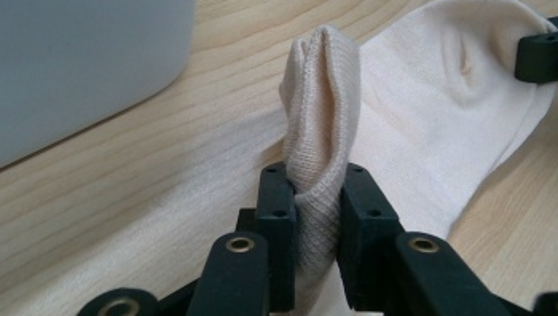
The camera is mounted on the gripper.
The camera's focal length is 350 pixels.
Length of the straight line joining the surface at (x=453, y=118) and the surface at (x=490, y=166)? roughly 2.8 cm
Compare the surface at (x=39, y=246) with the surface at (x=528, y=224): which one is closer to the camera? the surface at (x=39, y=246)
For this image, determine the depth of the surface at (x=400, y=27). roughly 17.5 cm
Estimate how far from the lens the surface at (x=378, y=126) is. roughly 15.2 cm
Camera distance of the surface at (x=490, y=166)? roughly 16.3 cm
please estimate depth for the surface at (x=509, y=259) roughly 14.8 cm
